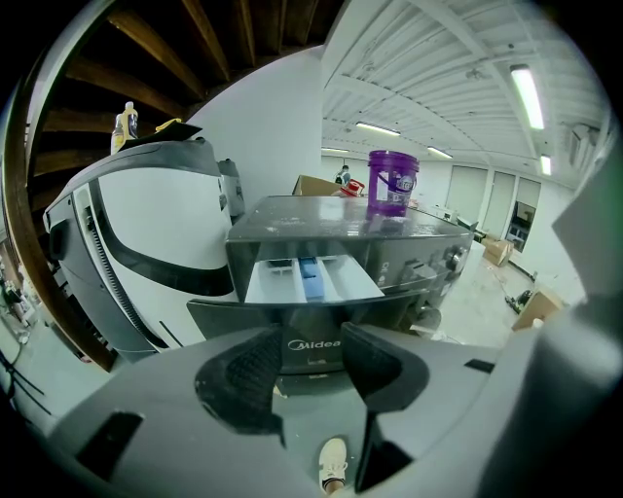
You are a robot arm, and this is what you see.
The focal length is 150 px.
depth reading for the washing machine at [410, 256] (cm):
23.7
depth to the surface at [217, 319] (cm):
9.7
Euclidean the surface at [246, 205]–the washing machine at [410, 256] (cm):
152.0
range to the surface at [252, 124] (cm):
112.1
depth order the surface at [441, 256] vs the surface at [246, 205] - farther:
surface at [246, 205]
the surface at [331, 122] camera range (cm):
324.5
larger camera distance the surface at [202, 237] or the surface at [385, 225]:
surface at [202, 237]
